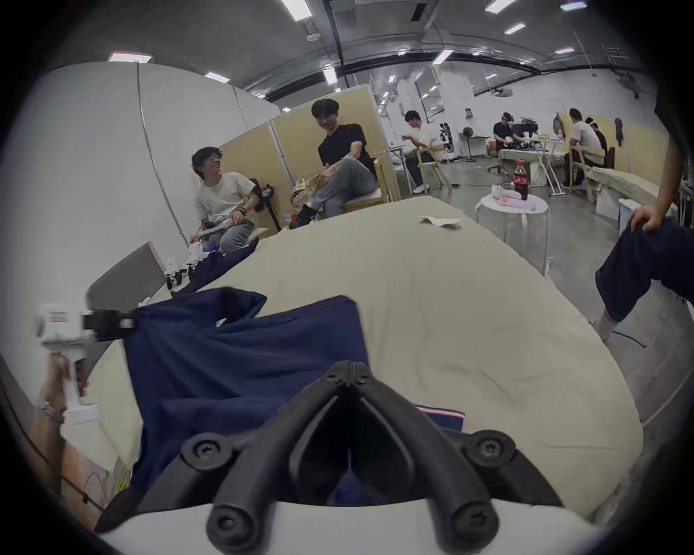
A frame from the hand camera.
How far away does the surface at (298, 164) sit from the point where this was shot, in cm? 178.3 centimetres or so.
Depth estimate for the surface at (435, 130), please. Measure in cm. Around 236.9 centimetres.
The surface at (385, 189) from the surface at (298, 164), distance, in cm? The distance is about 97.7 centimetres.
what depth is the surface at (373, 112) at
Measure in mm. It's 1416 millimetres away.
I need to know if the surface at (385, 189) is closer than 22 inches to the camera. Nope
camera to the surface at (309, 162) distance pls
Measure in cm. 177.1 centimetres from the camera.
